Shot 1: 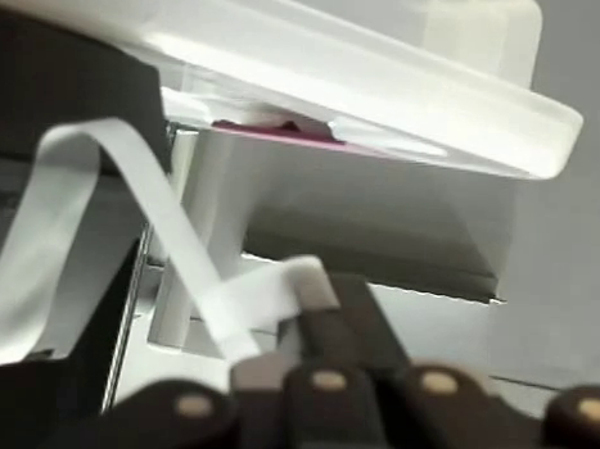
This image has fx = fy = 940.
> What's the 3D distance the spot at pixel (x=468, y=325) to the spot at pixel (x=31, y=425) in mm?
696 millimeters
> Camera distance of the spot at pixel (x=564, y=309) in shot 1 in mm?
1345 millimeters
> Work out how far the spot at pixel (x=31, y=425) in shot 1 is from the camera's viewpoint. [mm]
739 millimeters
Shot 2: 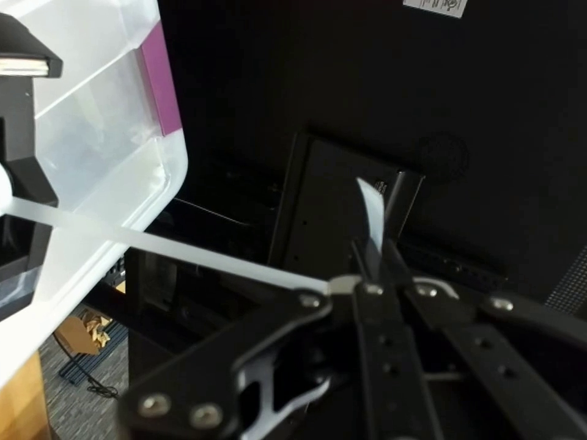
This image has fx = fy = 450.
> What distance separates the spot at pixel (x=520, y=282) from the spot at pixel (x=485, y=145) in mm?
212 millimeters
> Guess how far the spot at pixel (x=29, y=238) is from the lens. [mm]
250 millimeters
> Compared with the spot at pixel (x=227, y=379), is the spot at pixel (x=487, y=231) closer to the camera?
nope
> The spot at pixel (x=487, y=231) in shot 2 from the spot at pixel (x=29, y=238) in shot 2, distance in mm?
569 millimeters
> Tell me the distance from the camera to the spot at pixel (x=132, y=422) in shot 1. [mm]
112 millimeters
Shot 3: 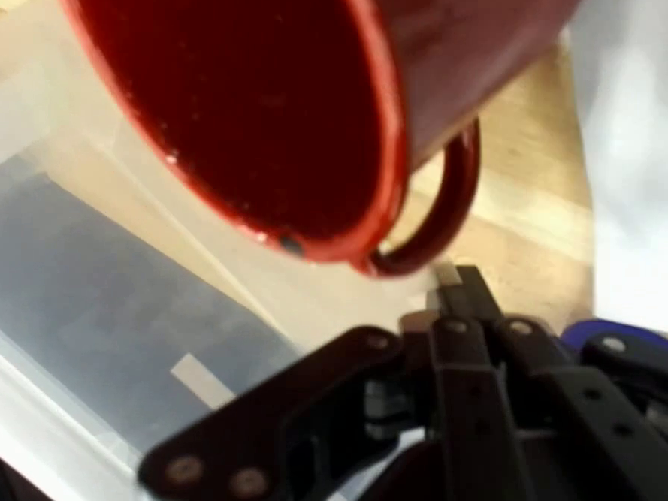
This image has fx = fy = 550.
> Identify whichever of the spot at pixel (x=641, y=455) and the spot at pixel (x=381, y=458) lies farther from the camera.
the spot at pixel (x=381, y=458)
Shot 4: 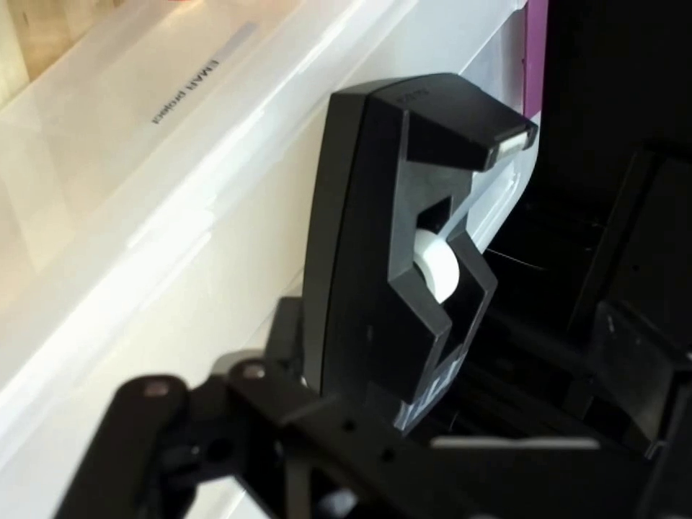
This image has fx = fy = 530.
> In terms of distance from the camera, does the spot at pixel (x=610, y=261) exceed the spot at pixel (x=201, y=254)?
yep
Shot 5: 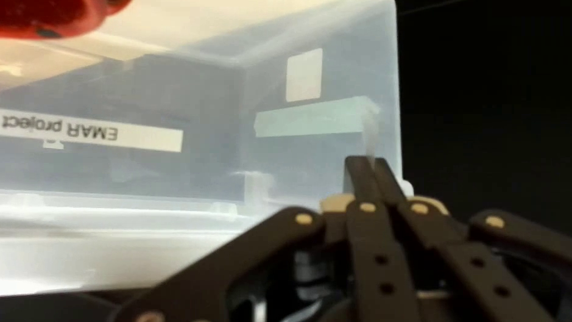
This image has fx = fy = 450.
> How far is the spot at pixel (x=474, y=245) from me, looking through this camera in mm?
103 millimeters
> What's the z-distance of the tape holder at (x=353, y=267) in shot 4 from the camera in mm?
215 millimeters
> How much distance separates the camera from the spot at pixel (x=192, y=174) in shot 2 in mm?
822 millimeters
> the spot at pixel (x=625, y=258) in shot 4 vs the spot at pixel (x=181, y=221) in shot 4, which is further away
the spot at pixel (x=625, y=258) in shot 4
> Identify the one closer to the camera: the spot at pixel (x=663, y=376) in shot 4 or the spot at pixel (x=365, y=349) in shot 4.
the spot at pixel (x=663, y=376) in shot 4
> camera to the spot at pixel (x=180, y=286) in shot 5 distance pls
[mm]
94 millimeters
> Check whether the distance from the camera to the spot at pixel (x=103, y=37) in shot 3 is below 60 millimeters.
nope
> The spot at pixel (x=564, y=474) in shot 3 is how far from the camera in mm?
85 millimeters
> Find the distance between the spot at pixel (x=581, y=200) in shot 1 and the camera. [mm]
1330 millimeters
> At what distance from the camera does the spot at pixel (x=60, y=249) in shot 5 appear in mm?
154 millimeters
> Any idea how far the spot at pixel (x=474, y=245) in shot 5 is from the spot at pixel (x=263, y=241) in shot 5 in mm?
49 millimeters
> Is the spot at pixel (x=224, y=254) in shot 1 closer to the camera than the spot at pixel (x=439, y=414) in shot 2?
nope
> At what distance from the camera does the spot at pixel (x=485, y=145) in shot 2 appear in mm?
585 millimeters
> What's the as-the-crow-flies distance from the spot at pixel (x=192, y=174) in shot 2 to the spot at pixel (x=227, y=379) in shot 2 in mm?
760 millimeters
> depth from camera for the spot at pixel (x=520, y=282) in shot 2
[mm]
647 millimeters
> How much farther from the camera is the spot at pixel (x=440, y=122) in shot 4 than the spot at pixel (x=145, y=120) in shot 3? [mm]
39 millimeters
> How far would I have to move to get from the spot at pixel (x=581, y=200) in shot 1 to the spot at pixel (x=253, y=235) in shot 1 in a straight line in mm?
471 millimeters
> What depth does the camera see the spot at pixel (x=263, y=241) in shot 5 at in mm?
110 millimeters
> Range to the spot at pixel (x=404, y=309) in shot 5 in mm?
81 millimeters
